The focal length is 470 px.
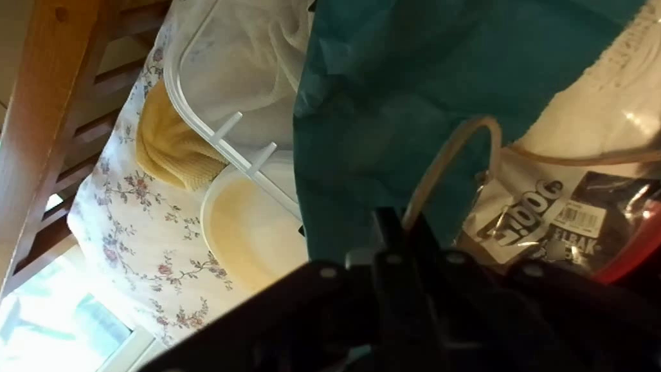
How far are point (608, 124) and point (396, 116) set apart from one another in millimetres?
105

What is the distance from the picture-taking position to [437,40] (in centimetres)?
22.6

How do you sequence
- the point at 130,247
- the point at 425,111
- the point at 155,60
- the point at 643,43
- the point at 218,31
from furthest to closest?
the point at 130,247 > the point at 155,60 > the point at 218,31 > the point at 425,111 > the point at 643,43

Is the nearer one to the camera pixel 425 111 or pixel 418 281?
pixel 418 281

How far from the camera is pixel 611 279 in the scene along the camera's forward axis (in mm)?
261

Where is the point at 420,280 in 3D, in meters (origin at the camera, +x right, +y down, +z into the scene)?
(0.022, 0.024, 0.120)

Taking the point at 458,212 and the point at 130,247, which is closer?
the point at 458,212

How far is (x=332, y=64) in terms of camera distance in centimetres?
25.9

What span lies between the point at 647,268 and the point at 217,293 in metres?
0.580

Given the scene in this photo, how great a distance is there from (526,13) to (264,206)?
436 millimetres

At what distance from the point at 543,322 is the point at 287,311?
5.3 centimetres

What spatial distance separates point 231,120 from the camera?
0.980 ft

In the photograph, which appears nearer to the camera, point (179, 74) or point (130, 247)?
point (179, 74)

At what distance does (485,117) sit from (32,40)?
18.51 inches

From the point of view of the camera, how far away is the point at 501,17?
20.5cm

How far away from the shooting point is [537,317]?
0.098 meters

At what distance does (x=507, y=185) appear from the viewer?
27.7 cm

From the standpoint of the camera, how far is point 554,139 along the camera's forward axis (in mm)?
248

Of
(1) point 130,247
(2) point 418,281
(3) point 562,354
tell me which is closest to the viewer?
(3) point 562,354

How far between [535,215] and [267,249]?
416 mm

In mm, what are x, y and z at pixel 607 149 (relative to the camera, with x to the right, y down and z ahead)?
(136, -18, 237)

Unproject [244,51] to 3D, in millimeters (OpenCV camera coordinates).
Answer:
(-92, -143, 496)

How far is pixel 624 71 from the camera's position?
22.2 centimetres
